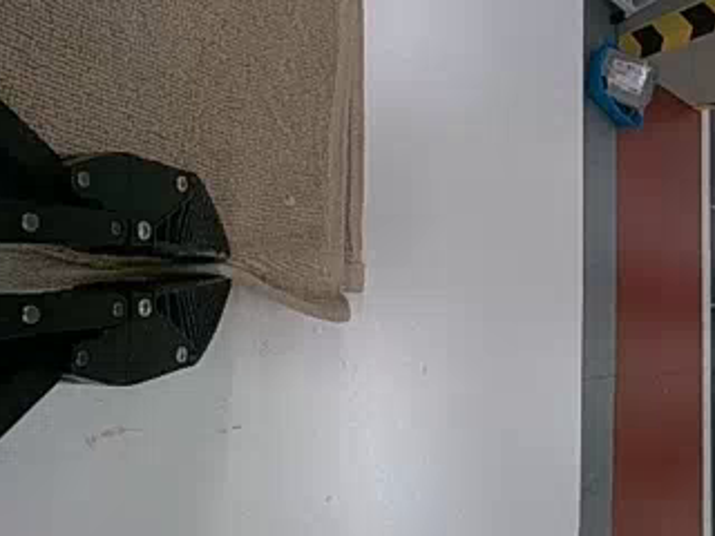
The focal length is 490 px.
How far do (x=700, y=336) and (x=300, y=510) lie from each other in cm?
275.9

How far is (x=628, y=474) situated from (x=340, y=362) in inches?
85.96

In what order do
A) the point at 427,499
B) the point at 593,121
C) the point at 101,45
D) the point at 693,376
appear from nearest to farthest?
the point at 101,45 → the point at 427,499 → the point at 593,121 → the point at 693,376

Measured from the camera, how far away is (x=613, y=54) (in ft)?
5.838

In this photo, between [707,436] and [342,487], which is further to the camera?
[707,436]

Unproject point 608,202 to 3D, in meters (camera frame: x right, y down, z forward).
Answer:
(1.023, -0.269, 1.898)

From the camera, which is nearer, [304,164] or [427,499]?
[304,164]

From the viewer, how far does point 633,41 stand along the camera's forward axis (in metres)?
1.903

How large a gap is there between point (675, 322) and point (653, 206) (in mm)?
572

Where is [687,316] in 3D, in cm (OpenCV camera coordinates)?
(161.9, 23.7, 226.1)

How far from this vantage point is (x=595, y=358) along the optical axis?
71.80 inches

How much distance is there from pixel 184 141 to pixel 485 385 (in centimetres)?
22.8

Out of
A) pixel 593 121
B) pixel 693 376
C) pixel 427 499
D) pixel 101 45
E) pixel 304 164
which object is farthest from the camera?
pixel 693 376

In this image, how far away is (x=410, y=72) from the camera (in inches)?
11.37

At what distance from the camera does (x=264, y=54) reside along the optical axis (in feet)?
0.727

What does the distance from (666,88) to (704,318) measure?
1181 millimetres

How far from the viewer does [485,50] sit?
32.7 cm

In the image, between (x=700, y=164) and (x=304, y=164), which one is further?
(x=700, y=164)

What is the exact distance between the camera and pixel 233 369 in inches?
8.83

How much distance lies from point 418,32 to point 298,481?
0.864ft

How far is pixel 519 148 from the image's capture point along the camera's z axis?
342 millimetres

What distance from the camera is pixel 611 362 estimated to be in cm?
187.7

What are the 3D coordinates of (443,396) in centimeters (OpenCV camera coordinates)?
(5.2, 7.8, 29.2)
